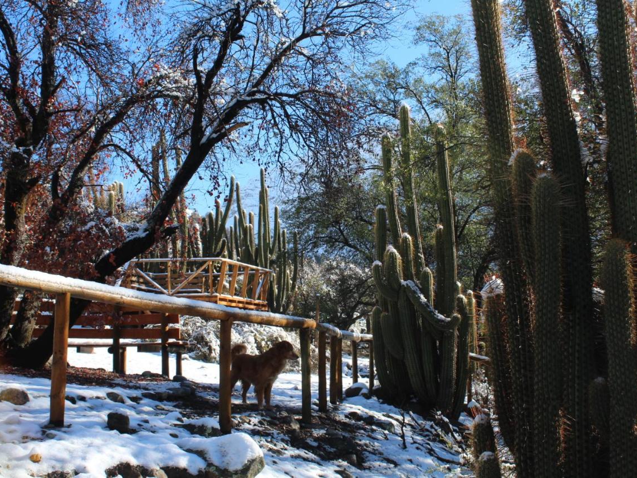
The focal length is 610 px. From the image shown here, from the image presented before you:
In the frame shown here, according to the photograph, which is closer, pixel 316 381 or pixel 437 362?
pixel 437 362

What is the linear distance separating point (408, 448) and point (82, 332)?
7034mm

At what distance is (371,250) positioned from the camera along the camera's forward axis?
21.2 metres

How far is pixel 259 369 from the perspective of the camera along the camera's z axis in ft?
23.6

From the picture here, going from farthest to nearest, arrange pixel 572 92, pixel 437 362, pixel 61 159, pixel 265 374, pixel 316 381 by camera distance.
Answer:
pixel 316 381
pixel 437 362
pixel 61 159
pixel 265 374
pixel 572 92

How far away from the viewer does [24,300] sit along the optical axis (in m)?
7.98

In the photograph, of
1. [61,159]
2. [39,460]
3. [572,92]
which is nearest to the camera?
[39,460]

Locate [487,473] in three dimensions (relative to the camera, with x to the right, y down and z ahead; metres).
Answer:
(1.22, 1.69, 4.39)

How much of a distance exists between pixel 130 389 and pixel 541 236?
4.69 metres

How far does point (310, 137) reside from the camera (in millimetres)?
8829

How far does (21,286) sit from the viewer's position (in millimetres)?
3867

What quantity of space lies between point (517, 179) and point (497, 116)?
85 cm

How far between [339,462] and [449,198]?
6.37m

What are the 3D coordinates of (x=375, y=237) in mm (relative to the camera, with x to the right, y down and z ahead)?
(1122, -22, 11957)

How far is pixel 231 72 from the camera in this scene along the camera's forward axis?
949 cm

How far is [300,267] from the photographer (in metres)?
29.5

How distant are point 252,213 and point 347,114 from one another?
1575 centimetres

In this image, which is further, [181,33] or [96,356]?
[96,356]

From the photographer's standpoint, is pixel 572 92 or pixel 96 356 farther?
pixel 96 356

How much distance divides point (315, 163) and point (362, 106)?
724 cm

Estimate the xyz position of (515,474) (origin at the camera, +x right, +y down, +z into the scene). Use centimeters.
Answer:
(155, 186, 479)

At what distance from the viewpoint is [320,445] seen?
6309mm

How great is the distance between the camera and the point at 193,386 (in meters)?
8.26
